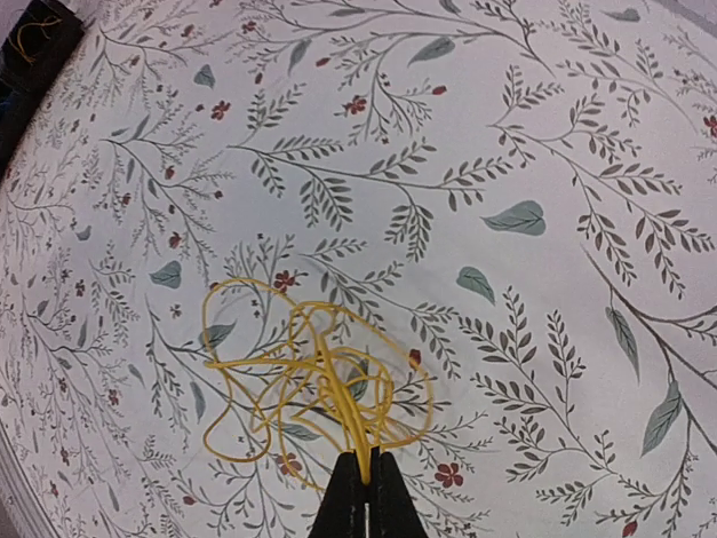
**Question:** Any worktop in view?
**Answer:** yes

**Question:** Point (652, 493) is less than 10 inches from camera, true?
**Answer:** yes

